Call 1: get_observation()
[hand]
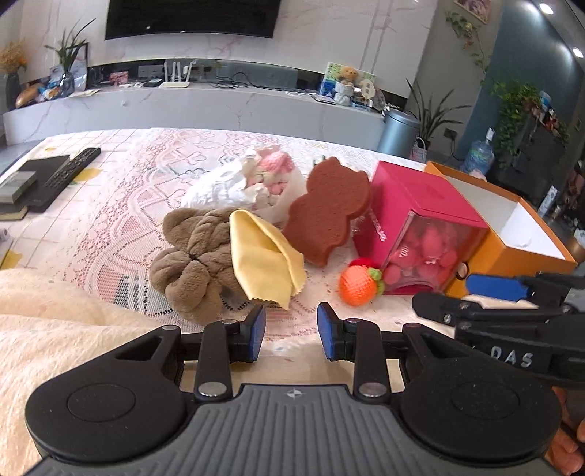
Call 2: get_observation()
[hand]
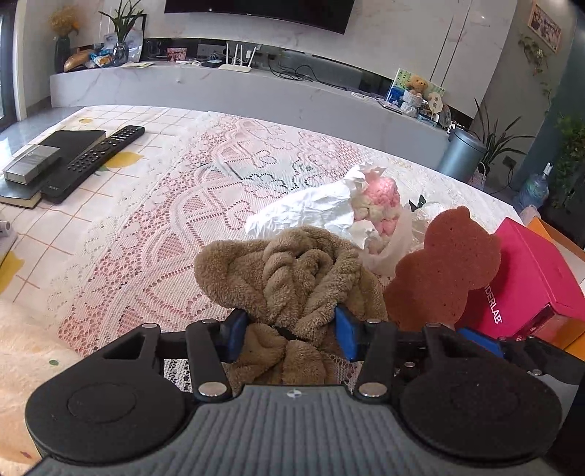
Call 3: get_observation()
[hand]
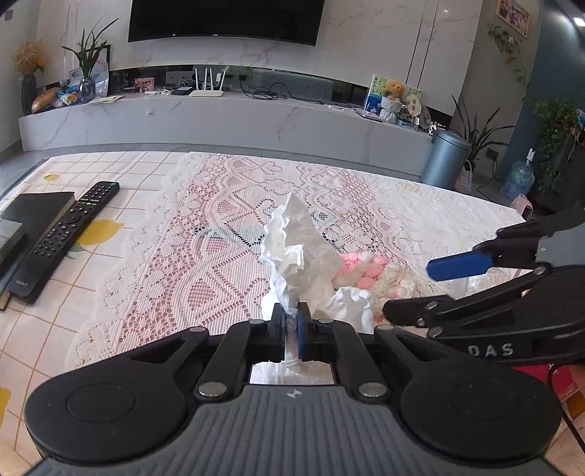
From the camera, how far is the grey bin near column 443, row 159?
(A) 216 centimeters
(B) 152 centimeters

B

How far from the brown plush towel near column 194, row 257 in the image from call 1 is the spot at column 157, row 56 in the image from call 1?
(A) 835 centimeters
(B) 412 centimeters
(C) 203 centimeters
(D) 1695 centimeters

C

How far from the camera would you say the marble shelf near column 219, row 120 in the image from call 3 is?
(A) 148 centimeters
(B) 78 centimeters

A

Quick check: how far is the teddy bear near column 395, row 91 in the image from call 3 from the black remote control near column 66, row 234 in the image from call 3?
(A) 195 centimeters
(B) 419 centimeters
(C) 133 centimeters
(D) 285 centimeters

A

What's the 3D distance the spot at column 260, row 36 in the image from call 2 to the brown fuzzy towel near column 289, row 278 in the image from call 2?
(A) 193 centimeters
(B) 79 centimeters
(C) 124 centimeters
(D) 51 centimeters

A

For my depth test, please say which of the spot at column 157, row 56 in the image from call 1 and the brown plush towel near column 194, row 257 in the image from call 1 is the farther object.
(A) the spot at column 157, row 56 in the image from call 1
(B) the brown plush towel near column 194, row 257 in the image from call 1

A

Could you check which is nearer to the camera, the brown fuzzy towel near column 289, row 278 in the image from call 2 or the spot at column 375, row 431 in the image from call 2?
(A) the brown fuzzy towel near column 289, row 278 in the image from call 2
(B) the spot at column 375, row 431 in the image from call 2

B

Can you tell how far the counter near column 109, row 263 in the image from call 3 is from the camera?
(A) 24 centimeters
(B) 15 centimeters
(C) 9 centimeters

A

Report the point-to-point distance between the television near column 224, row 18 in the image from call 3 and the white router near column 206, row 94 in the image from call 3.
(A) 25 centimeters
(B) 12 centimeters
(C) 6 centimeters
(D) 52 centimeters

D

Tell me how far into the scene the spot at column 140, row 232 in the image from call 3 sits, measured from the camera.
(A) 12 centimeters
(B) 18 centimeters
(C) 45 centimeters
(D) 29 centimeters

D

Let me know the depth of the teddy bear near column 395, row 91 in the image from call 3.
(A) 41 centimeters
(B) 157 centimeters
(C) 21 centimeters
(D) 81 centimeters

B

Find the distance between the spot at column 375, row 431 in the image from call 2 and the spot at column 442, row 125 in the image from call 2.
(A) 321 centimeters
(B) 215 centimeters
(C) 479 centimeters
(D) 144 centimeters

B

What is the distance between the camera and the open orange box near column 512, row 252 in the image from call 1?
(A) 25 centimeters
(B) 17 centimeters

A

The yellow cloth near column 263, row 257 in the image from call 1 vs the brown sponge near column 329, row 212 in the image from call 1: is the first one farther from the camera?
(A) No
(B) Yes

A

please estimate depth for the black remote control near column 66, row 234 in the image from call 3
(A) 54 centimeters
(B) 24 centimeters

B

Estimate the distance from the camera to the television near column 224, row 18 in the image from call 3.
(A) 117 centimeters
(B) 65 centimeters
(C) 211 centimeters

A

